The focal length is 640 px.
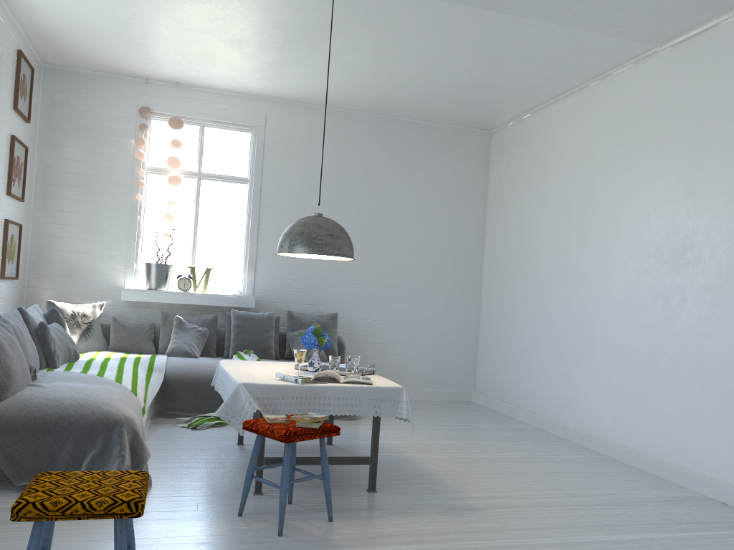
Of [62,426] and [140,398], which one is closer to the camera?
[62,426]

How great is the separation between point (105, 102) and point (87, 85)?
25 cm

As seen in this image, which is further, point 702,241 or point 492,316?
point 492,316

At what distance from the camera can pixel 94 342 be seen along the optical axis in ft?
22.1

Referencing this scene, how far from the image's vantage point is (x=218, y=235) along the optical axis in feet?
25.4

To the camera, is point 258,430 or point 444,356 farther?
point 444,356

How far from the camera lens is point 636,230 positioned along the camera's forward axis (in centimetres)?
573

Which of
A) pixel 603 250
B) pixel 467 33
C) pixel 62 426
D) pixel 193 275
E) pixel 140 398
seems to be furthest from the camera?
pixel 193 275

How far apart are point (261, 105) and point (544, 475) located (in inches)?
212

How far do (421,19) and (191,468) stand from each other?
403cm

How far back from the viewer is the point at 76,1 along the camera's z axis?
5460 millimetres

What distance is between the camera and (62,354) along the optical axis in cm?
549

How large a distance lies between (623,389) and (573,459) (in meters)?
0.78

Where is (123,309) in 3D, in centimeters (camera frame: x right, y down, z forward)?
(-283, 26, 738)

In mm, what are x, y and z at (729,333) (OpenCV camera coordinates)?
(2670, 345, 4683)

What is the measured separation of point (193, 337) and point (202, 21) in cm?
320

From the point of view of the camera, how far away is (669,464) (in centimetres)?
512

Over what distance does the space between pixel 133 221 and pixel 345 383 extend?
4238 millimetres

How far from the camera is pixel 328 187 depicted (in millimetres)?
8053

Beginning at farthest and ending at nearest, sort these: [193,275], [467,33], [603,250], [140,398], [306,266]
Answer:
[306,266] → [193,275] → [603,250] → [467,33] → [140,398]

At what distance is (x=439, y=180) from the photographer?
8.47m

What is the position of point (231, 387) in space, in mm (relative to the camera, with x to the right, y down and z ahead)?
(-912, 680, 4265)

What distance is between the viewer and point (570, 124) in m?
6.84
